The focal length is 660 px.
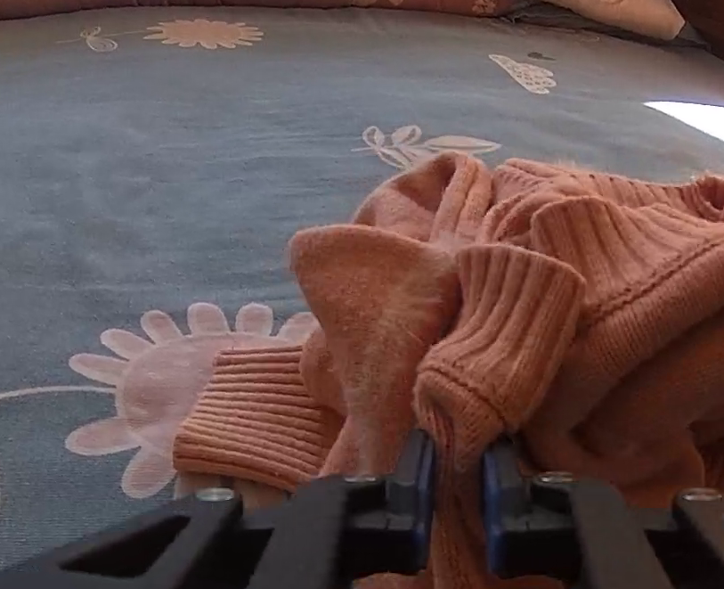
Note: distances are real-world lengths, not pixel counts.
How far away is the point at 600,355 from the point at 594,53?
2.828ft

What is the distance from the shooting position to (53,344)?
307 millimetres

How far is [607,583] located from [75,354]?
0.949 feet

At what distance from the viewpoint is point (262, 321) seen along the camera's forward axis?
342 millimetres

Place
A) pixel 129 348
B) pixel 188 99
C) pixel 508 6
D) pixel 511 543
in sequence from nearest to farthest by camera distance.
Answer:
pixel 511 543 → pixel 129 348 → pixel 188 99 → pixel 508 6

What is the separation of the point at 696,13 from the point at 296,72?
0.876 metres

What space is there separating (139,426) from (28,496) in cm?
6.0

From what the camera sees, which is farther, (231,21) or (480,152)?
(231,21)

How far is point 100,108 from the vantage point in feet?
1.799

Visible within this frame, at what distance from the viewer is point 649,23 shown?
3.215 ft

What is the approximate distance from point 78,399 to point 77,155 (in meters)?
0.259

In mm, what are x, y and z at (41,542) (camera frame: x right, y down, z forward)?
(-125, 92, 221)

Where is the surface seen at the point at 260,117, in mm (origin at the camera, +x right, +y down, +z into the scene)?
(-90, -151, 555)

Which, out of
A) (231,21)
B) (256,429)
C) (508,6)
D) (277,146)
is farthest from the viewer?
(508,6)

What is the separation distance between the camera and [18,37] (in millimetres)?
733

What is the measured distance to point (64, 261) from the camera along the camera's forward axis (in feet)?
1.192

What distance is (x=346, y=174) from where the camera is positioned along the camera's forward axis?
19.02 inches

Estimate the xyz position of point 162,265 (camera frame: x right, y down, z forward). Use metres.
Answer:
(-0.115, -0.016, 0.370)

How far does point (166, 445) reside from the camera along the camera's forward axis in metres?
0.269

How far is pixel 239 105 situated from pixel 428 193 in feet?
1.175

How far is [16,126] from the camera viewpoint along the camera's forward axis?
1.659ft

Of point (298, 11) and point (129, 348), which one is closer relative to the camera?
point (129, 348)

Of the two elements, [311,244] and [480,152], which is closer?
[311,244]
